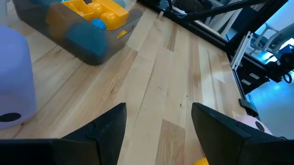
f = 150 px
Compute the distance from the fingertips to the purple die @ [13, 92]. Report lengths in mm. Digits only.
=> 123
